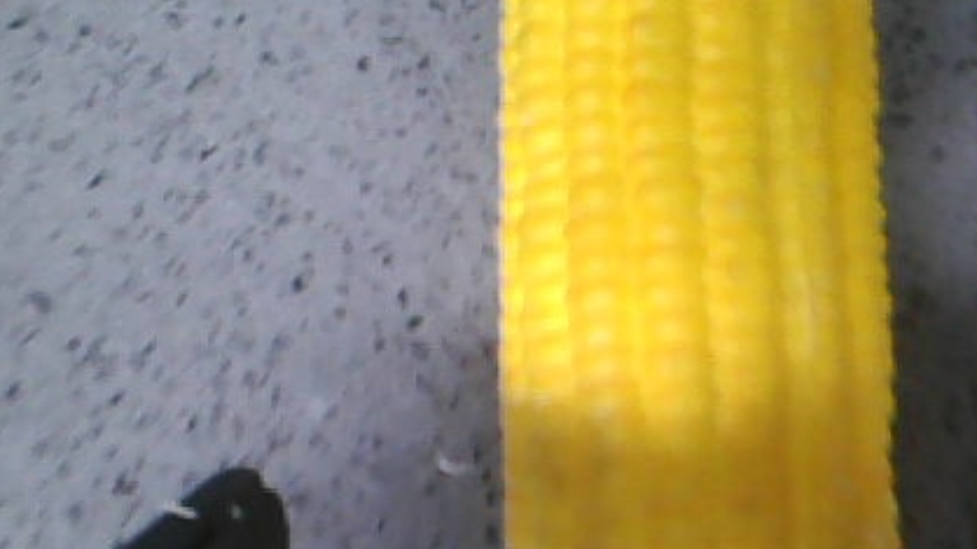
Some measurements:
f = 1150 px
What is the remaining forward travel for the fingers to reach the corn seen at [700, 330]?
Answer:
The fingertips would come level with the corn seen at [700, 330] after a forward move of 20 mm.
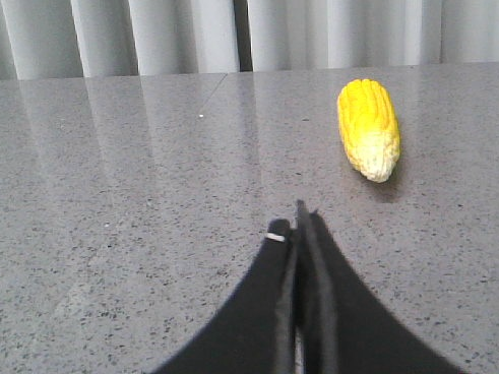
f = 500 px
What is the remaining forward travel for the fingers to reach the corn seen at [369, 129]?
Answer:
The fingertips would come level with the corn seen at [369, 129] after a forward move of 252 mm.
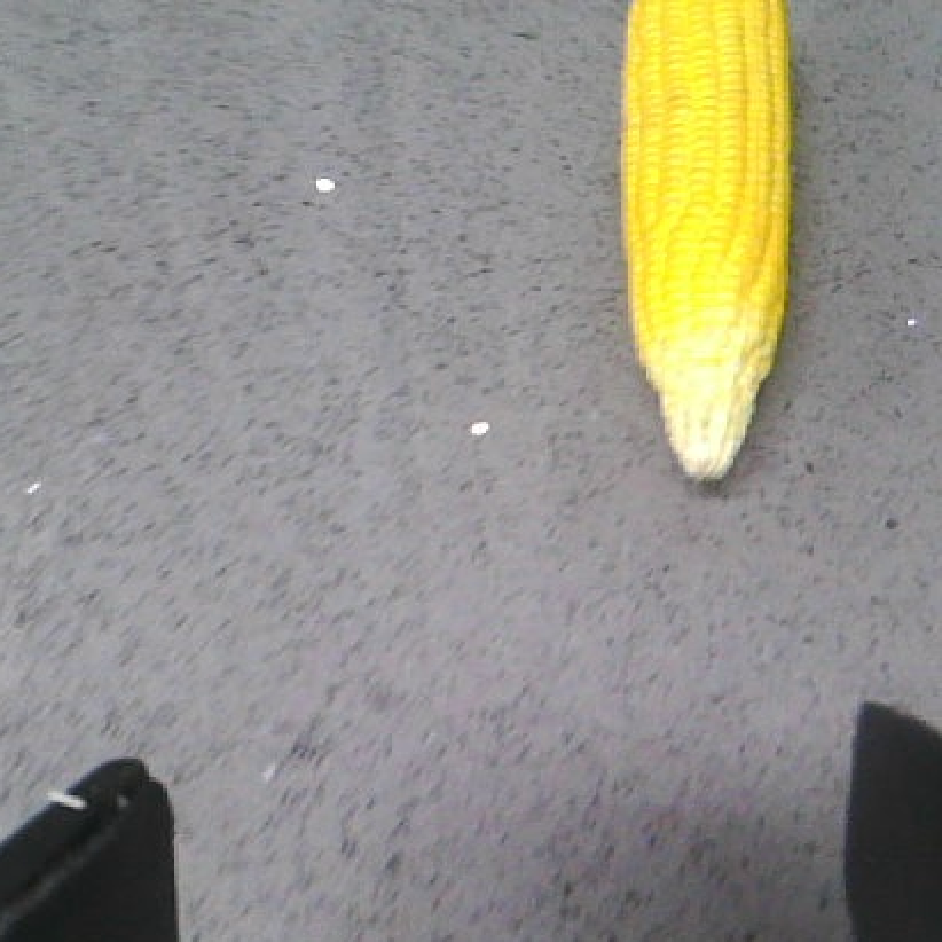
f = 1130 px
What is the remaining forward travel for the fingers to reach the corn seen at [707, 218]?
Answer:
The fingertips would come level with the corn seen at [707, 218] after a forward move of 216 mm.
